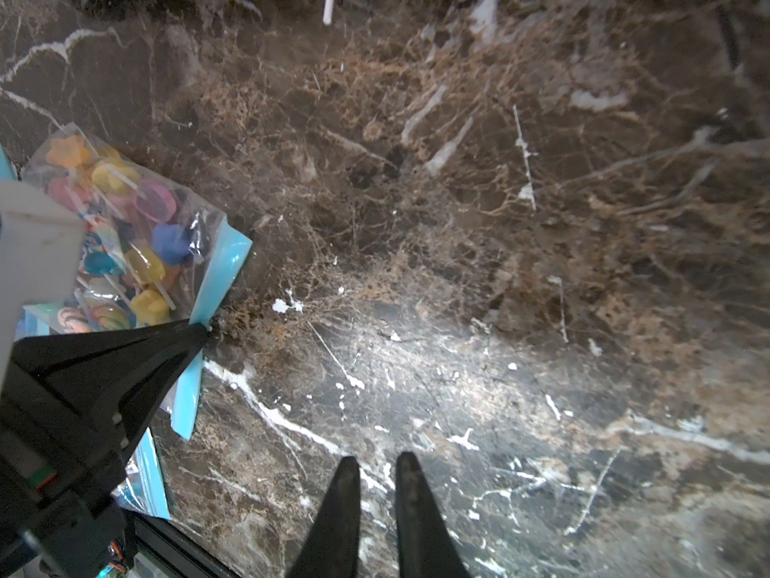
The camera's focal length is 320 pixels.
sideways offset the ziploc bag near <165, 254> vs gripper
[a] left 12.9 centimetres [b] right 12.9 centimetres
[a]
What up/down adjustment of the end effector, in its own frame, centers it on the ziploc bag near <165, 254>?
Up 1.7 centimetres
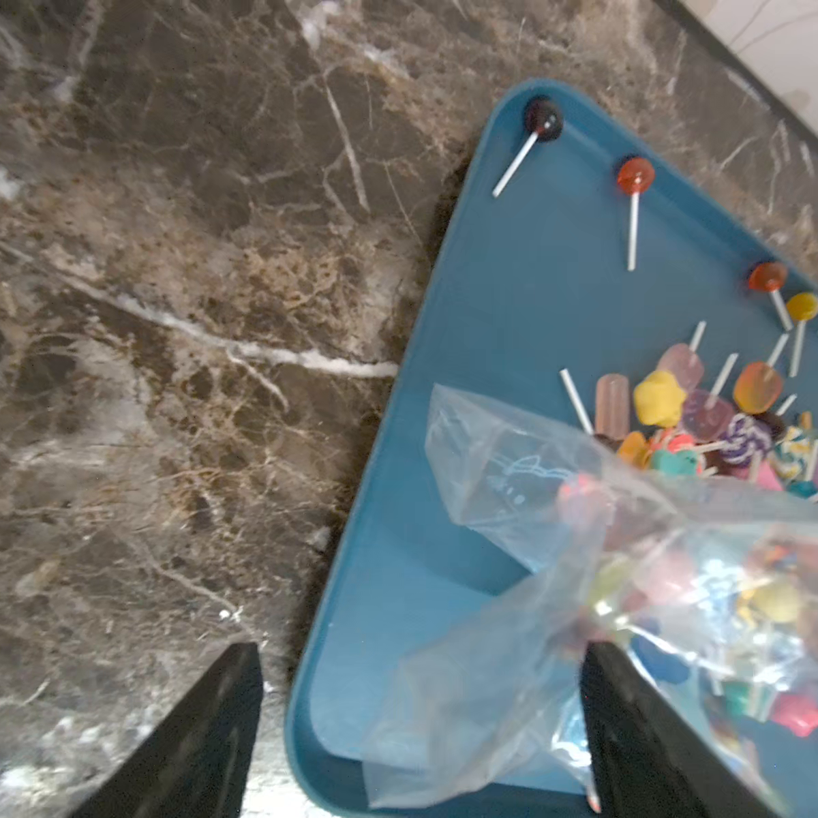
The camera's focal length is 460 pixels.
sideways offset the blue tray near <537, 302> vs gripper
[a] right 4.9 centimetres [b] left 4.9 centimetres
[a]
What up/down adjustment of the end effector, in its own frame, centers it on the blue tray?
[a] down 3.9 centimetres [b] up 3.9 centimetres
[b]
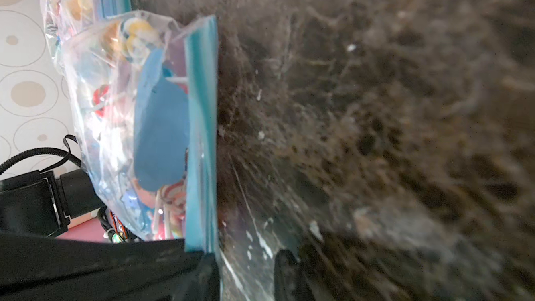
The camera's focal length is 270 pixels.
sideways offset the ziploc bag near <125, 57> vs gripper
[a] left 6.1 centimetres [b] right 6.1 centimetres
[a]
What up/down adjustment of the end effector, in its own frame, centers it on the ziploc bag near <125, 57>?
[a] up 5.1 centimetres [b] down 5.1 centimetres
[a]
